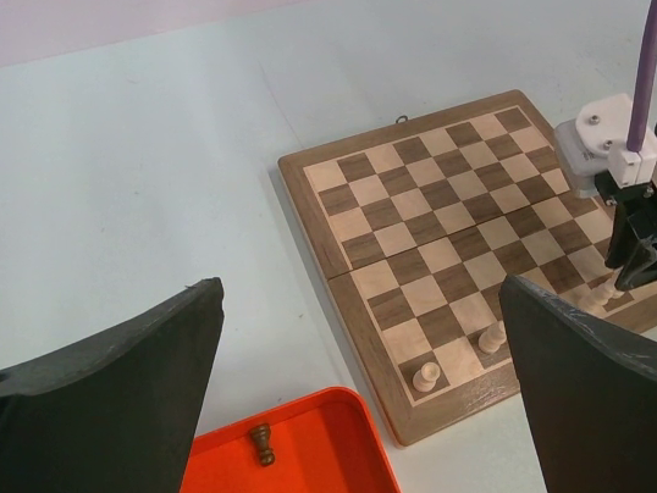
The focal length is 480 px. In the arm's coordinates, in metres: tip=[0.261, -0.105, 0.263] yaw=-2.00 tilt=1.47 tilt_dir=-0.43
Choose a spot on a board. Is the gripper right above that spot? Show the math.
Board: at (463, 219)
Going straight down, the gripper lands at: (353, 440)
Offset right in the image ≈ 0.098 m
Offset up in the image ≈ 0.187 m
Image right, in the arm's axes = (cos(yaw), sin(yaw)) = (cos(-2.00), sin(-2.00)) = (-0.416, -0.909)
Image up, in the arm's axes = (-sin(yaw), cos(yaw)) = (0.909, -0.416)
Move = offset right × image right + offset up × image up = 0.098 × (-0.416, -0.909) + 0.187 × (0.909, -0.416) = (0.129, -0.167) m
Goal = tip + move = (0.261, -0.105) + (0.129, -0.167) = (0.390, -0.272) m
Length of the move = √(0.129² + (-0.167)²) = 0.211 m
Lined up (within 0.02 m)? 0.211 ≥ 0.02, so no
